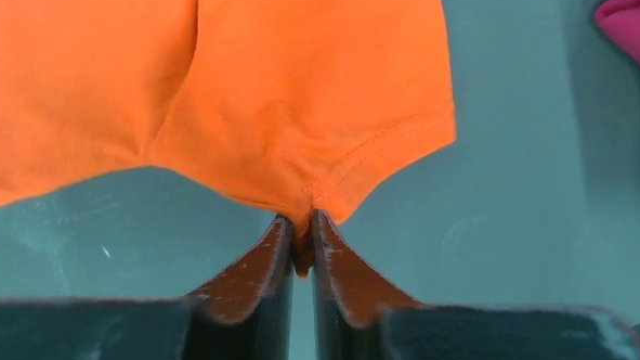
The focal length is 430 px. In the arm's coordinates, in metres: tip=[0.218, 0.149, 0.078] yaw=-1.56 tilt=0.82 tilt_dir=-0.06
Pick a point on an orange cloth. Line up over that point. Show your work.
Orange cloth: at (250, 46)
Where the gripper would land: (294, 192)
Offset right in the picture ≈ -0.021 m
Offset up in the picture ≈ 0.068 m
Picture right, in the arm's axes = (cos(yaw), sin(yaw)) = (cos(-1.56), sin(-1.56)) = (0.011, -1.000)
Picture up, in the arm's axes = (-sin(yaw), cos(yaw)) = (1.000, 0.011)
Move = offset right * picture right + offset up * picture up = -0.021 * (0.011, -1.000) + 0.068 * (1.000, 0.011) = (0.068, 0.022) m
Goal = tip + move = (0.218, 0.149) + (0.068, 0.022) = (0.286, 0.171) m
Distance to move = sqrt(0.068^2 + 0.022^2) = 0.071 m
Already lined up (within 0.02 m)? 0.071 >= 0.02, so no
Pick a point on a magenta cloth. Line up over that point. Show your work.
Magenta cloth: at (628, 16)
Where the gripper would land: (294, 192)
Offset right in the picture ≈ 0.164 m
Offset up in the picture ≈ 0.089 m
Picture right, in the arm's axes = (cos(yaw), sin(yaw)) = (cos(-1.56), sin(-1.56)) = (0.011, -1.000)
Picture up, in the arm's axes = (-sin(yaw), cos(yaw)) = (1.000, 0.011)
Move = offset right * picture right + offset up * picture up = 0.164 * (0.011, -1.000) + 0.089 * (1.000, 0.011) = (0.091, -0.163) m
Goal = tip + move = (0.218, 0.149) + (0.091, -0.163) = (0.309, -0.014) m
Distance to move = sqrt(0.091^2 + (-0.163)^2) = 0.187 m
Already lined up (within 0.02 m)? 0.187 >= 0.02, so no
